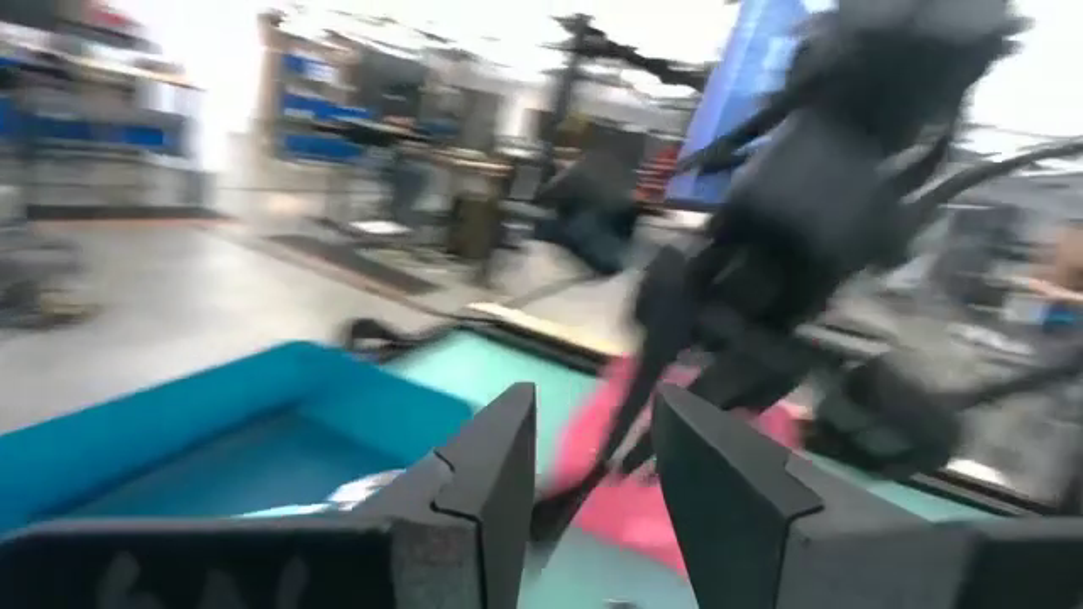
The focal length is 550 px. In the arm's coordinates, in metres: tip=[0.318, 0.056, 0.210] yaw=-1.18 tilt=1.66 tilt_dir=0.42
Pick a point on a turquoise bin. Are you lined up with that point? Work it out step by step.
Turquoise bin: pixel (239, 440)
Going straight down, the gripper lands: below the image
Gap right in the image ≈ -0.210 m
Gap up in the image ≈ 0.288 m
Image right, in the arm's axes = (cos(yaw), sin(yaw)) = (cos(-1.18), sin(-1.18)) = (0.381, -0.925)
Image up, in the arm's axes = (-sin(yaw), cos(yaw)) = (0.925, 0.381)
Move = gap right × image right + gap up × image up = -0.210 × (0.381, -0.925) + 0.288 × (0.925, 0.381) = (0.186, 0.304) m
Goal = tip + move = (0.318, 0.056) + (0.186, 0.304) = (0.504, 0.360) m
Distance to move = √(0.186² + 0.304²) = 0.356 m
Lined up (within 0.02 m)? 0.356 ≥ 0.02, so no
